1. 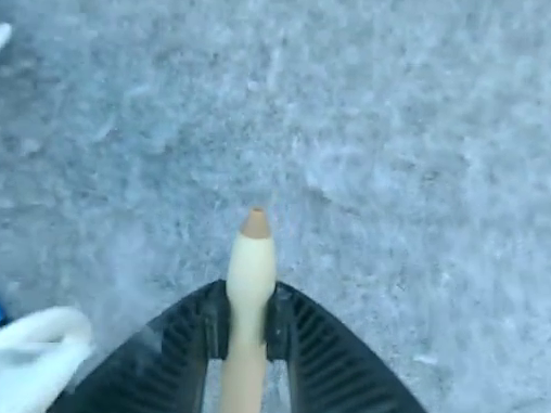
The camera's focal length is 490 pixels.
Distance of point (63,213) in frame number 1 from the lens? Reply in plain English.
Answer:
In camera coordinates, point (63,213) in frame number 1 has a depth of 16.0 cm.
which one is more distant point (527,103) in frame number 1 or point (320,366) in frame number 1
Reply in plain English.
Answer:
Between point (527,103) in frame number 1 and point (320,366) in frame number 1, the one lying at greater depth is point (527,103) in frame number 1.
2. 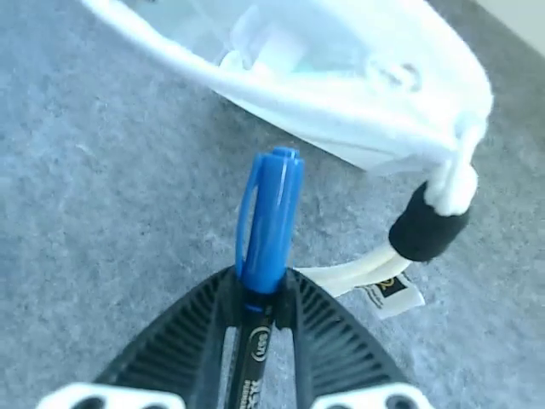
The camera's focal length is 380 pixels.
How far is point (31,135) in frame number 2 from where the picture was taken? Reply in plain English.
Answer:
From where the picture was taken, point (31,135) in frame number 2 is about 25.2 cm away.
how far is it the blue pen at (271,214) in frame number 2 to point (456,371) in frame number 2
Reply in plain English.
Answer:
Going straight from the blue pen at (271,214) in frame number 2 to point (456,371) in frame number 2 covers 18.7 cm.
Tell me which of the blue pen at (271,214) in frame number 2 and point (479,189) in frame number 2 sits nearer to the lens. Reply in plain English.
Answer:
Comparing the blue pen at (271,214) in frame number 2 and point (479,189) in frame number 2, the smaller distance from the camera belongs to the blue pen at (271,214) in frame number 2.
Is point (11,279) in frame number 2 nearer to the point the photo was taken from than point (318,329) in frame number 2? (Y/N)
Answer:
N.
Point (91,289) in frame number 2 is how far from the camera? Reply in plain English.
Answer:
Relative to the camera, point (91,289) in frame number 2 sits at a depth of 22.0 cm.
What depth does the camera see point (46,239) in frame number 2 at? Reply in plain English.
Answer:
The image puts point (46,239) in frame number 2 at a depth of 22.6 cm.
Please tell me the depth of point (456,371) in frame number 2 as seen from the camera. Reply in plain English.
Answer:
The camera is separated from point (456,371) in frame number 2 by 23.4 cm.
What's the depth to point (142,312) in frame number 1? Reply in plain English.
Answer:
The z-distance from the camera to point (142,312) in frame number 1 is 17.0 cm.
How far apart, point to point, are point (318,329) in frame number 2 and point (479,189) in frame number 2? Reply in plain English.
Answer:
distance from point (318,329) in frame number 2 to point (479,189) in frame number 2 is roughly 24.9 cm
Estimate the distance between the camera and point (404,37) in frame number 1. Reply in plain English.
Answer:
Seen from the camera, point (404,37) in frame number 1 lies at a depth of 13.7 cm.
